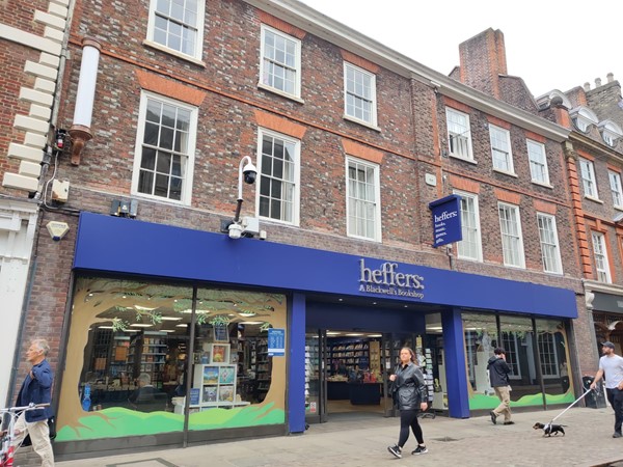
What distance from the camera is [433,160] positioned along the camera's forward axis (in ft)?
44.3

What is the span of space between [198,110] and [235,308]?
4.13 meters

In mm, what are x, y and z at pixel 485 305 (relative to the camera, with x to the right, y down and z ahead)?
(4803, 1993, 12898)

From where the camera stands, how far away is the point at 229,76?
33.5 feet

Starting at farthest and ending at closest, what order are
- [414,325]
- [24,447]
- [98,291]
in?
[414,325] > [98,291] > [24,447]

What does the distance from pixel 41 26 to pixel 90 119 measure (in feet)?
5.90

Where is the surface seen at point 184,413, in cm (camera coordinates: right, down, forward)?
(-230, 325, 844)

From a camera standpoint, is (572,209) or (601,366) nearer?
(601,366)

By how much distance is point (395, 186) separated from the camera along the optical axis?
41.0 feet

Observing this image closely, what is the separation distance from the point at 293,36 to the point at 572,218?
12.2 meters

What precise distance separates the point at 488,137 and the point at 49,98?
12.8m

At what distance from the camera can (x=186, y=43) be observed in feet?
32.7

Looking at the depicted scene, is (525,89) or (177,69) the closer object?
(177,69)

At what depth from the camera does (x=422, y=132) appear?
13.5m

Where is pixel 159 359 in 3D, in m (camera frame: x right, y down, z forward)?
(-2.75, 2.28, 8.43)

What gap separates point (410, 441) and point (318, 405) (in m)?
2.82

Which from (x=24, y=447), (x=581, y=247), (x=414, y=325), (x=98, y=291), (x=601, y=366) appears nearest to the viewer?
(x=24, y=447)

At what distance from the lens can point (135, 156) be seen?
344 inches

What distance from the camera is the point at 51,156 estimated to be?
777cm

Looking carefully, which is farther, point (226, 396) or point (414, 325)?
point (414, 325)

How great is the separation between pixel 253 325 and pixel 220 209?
247 centimetres

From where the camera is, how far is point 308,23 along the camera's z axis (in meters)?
11.6

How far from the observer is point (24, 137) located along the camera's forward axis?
294 inches
